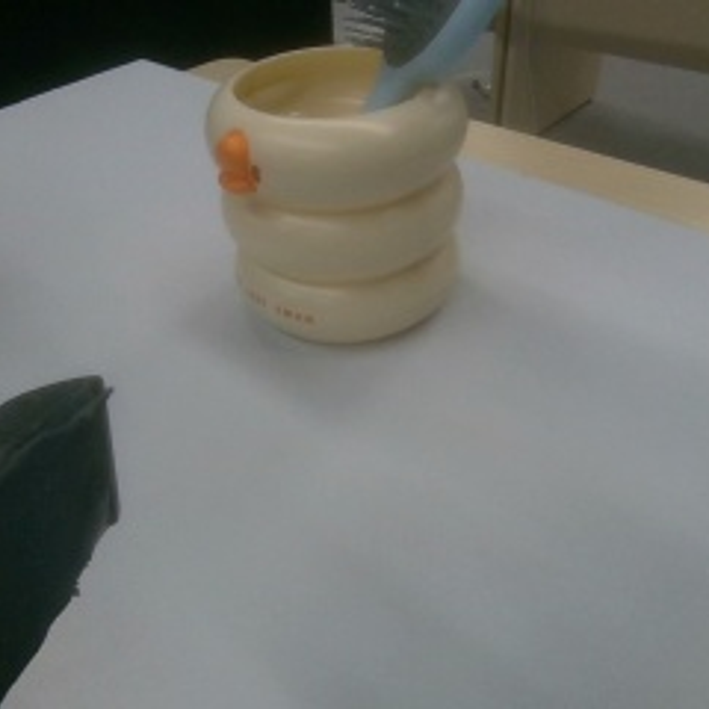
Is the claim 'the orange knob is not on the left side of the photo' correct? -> no
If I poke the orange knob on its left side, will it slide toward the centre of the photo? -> yes
